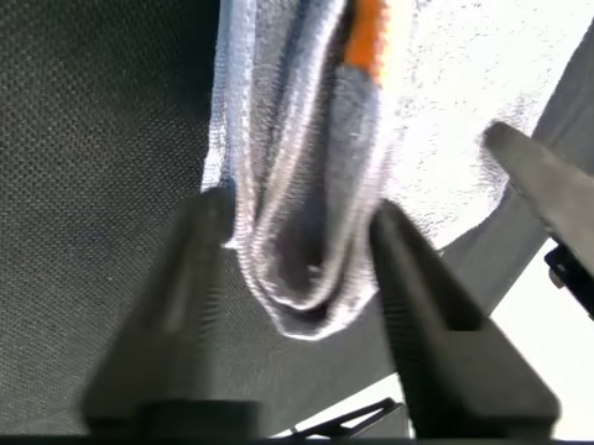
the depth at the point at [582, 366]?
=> 578 mm
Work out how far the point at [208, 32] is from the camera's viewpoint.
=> 119 mm
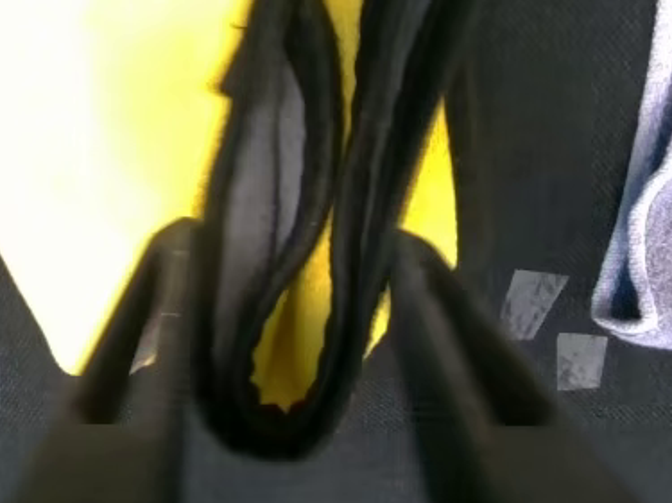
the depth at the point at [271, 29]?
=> 125 mm
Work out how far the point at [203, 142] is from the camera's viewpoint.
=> 132 mm
